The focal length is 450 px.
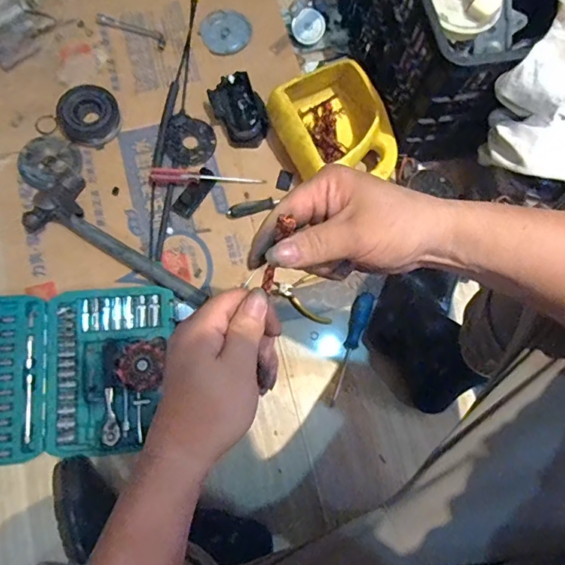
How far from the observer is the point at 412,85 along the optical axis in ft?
2.44

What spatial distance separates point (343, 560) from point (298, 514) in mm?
357

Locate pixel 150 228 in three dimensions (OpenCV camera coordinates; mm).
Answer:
(-232, -94, 794)

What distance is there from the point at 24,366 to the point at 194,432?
563 mm

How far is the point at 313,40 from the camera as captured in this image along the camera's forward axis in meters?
0.90

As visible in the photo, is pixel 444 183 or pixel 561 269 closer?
pixel 561 269

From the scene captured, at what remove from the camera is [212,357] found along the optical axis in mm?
276

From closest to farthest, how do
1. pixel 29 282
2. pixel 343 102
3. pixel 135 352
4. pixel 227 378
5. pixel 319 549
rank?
pixel 227 378 < pixel 319 549 < pixel 135 352 < pixel 29 282 < pixel 343 102

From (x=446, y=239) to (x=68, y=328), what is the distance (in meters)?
0.62

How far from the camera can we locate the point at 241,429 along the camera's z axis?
0.28 m

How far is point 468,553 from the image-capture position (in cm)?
34.9

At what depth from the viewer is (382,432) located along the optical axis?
737mm

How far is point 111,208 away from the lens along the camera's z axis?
801 mm

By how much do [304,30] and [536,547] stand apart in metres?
0.90

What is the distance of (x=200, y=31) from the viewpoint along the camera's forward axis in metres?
0.90

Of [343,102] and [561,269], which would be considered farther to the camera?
[343,102]

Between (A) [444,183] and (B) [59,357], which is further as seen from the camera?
(A) [444,183]

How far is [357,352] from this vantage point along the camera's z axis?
0.77 metres

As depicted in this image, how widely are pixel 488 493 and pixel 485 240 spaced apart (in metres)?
0.21

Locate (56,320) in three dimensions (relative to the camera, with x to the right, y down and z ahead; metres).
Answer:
(-0.360, 0.061, 0.722)

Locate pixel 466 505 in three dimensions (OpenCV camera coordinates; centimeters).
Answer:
(14.8, 17.9, 36.3)

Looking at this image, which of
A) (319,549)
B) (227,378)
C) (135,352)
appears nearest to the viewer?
(227,378)
